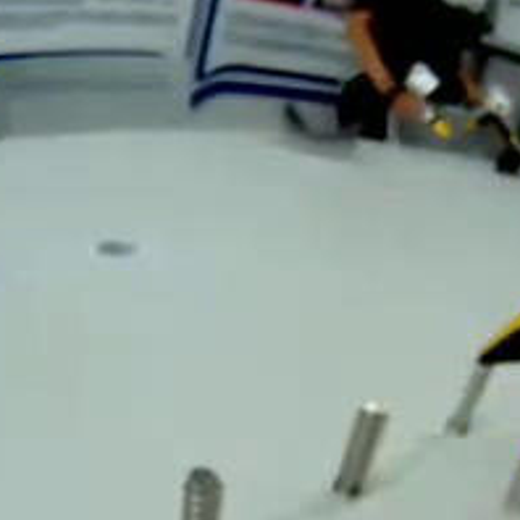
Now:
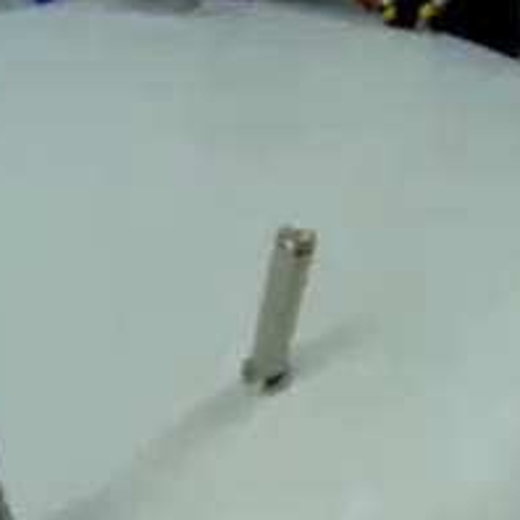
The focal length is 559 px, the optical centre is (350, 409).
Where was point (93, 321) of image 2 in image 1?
[365, 386]
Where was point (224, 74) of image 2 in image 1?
[390, 227]
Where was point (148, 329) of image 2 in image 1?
[395, 394]
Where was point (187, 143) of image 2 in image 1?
[384, 284]
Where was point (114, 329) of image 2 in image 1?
[377, 392]
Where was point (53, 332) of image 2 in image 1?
[345, 388]
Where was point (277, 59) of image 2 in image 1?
[422, 213]
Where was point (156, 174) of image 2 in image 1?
[373, 305]
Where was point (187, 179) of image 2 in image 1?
[392, 311]
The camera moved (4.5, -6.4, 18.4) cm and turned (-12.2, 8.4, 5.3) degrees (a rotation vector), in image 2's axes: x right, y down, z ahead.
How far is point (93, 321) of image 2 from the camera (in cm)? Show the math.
In image 1: (365, 386)
Lens distortion: too large to triangulate
Depth ≈ 19.3 cm
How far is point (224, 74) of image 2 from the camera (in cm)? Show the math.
In image 1: (390, 227)
Lens distortion: too large to triangulate
Depth ≈ 46.0 cm
